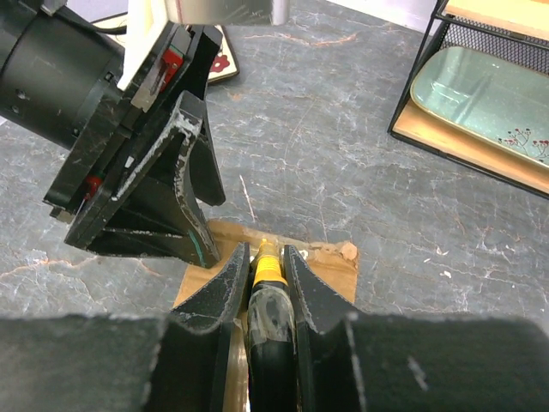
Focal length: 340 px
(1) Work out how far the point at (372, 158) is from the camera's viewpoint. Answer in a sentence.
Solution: The camera's distance to the point at (372, 158) comes out to 16.4 inches.
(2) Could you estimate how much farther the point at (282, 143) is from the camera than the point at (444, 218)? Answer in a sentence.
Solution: The difference in camera distance, the point at (282, 143) minus the point at (444, 218), is 2.4 inches.
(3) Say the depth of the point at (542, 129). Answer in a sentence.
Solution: The distance from the camera to the point at (542, 129) is 15.4 inches.
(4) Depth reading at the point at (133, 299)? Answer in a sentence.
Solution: In camera coordinates, the point at (133, 299) has a depth of 13.7 inches.
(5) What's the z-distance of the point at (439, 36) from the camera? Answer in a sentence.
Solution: The picture puts the point at (439, 36) at a depth of 16.4 inches.
